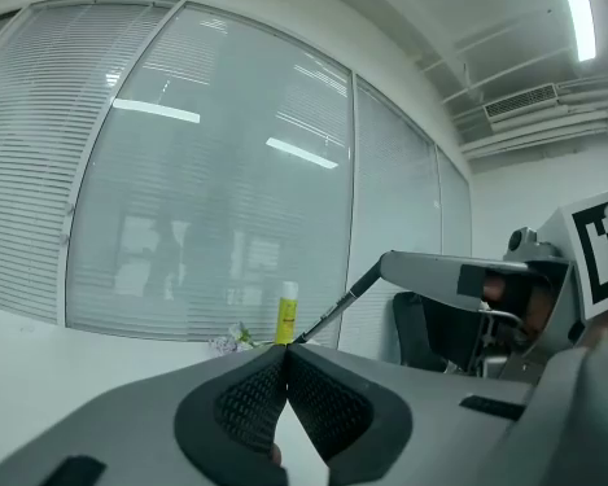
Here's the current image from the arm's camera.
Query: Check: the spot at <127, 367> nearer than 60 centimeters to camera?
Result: Yes
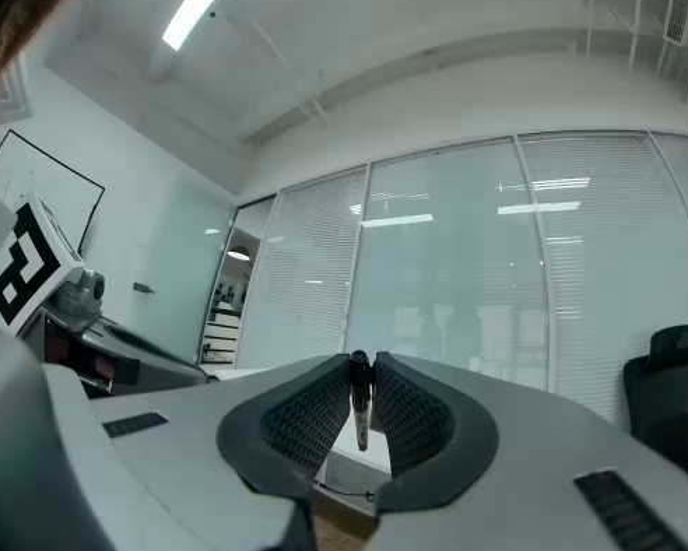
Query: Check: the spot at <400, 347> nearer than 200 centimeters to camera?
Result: Yes
